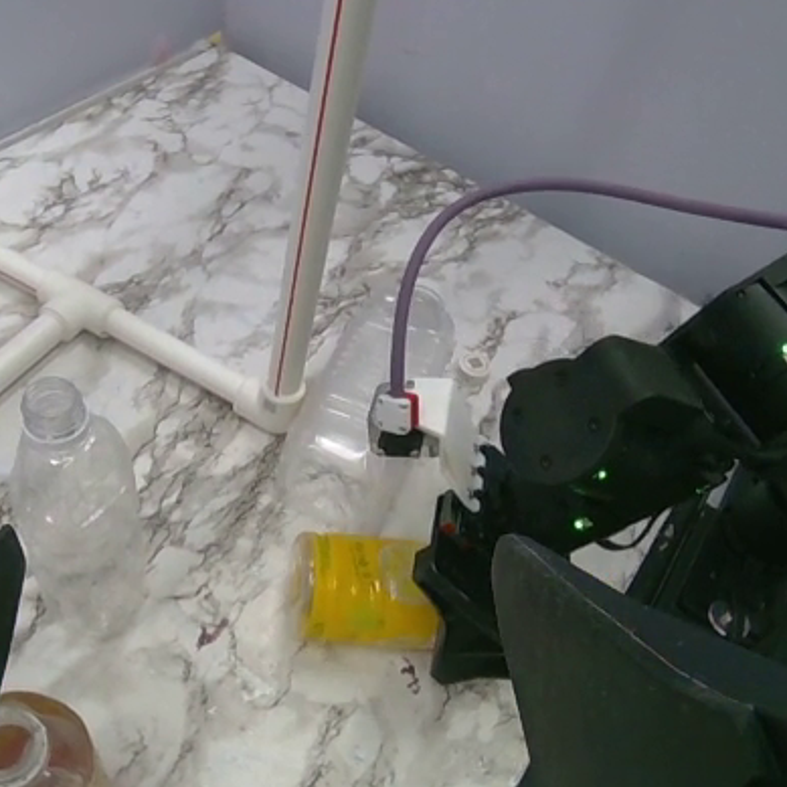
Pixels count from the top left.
Prompt: To bring the bottle seen at [75, 512] to the white pipe seen at [336, 128], is the motion to the right or to the left in the image?
Response: right

Prompt: If someone slid the white pipe seen at [336, 128] over to the bottle seen at [75, 512], would it travel up or down in the frame?
Response: down

